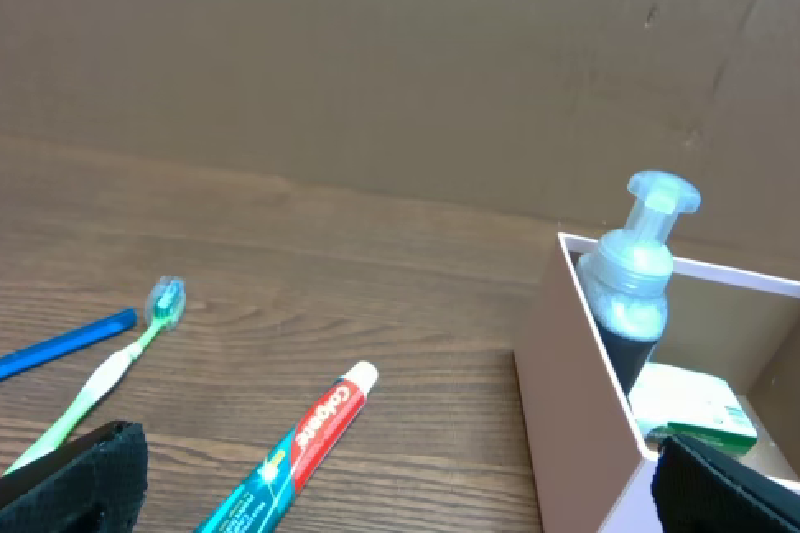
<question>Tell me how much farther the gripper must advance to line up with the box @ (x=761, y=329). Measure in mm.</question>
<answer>Approx. 244 mm.</answer>
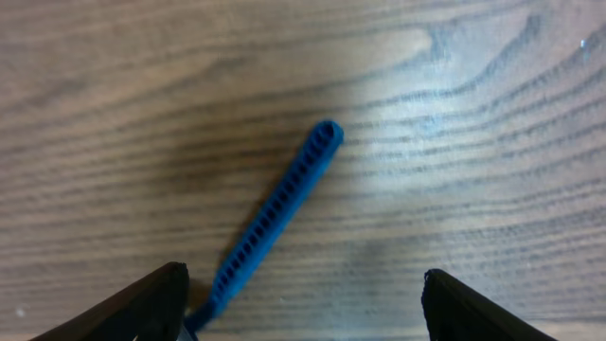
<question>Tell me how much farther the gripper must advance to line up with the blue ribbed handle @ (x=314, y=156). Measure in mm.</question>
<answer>Approx. 41 mm.</answer>
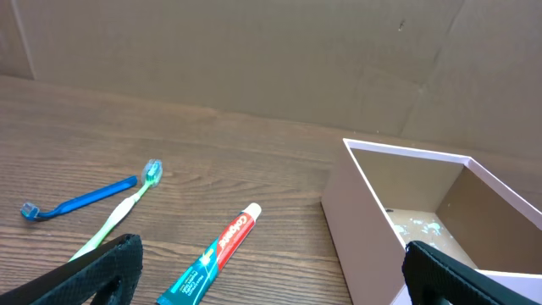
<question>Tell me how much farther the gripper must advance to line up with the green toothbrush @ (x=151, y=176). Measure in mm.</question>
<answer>Approx. 228 mm.</answer>
